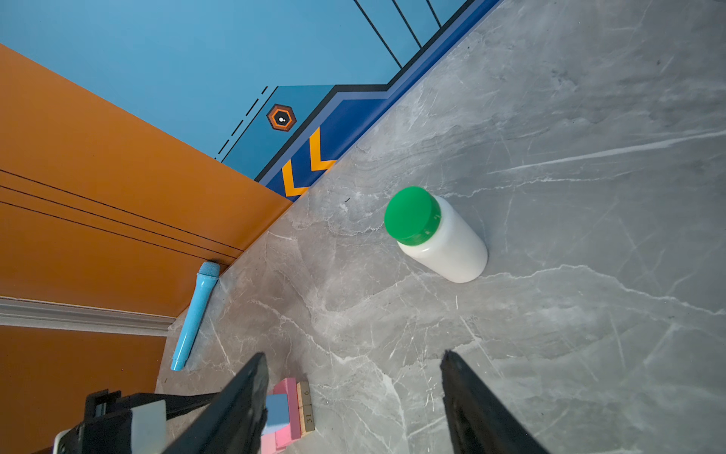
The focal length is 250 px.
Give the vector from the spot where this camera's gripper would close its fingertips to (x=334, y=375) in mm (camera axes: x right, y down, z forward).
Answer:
(-23, 125, 213)

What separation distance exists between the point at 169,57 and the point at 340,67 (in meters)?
0.229

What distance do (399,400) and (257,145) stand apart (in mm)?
414

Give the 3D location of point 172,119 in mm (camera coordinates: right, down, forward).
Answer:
(-281, -145, 392)

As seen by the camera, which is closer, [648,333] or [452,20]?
[648,333]

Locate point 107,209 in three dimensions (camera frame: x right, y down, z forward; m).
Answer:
(-0.464, -0.019, 0.478)

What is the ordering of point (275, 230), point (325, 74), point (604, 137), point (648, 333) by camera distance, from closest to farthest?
point (648, 333) < point (604, 137) < point (325, 74) < point (275, 230)

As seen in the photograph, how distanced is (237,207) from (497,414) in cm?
55.9

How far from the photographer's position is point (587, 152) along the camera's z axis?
21.5cm

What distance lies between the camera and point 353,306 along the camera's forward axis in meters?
0.325

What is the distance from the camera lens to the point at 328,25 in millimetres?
349

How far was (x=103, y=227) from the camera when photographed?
19.90 inches

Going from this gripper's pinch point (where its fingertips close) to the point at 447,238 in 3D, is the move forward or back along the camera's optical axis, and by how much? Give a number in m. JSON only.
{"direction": "forward", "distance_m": 0.088}

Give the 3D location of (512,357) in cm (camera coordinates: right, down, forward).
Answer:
(12.5, 10.1, 20.0)

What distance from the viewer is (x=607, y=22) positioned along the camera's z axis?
239mm

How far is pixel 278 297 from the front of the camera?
44.3 centimetres

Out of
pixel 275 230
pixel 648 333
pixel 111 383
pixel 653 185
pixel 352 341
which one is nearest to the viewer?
pixel 648 333

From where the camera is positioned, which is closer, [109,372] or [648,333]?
[648,333]

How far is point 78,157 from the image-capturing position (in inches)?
15.84

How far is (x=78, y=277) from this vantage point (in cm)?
58.7

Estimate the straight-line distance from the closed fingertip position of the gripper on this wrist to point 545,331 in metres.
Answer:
0.178

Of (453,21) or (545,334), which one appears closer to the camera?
(545,334)

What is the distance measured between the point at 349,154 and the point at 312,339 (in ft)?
0.931

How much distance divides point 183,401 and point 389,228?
0.256m

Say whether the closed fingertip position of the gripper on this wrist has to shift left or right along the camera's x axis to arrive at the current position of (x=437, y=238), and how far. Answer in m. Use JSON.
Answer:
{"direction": "right", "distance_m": 0.060}

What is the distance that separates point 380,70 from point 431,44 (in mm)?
83

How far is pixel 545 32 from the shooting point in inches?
10.94
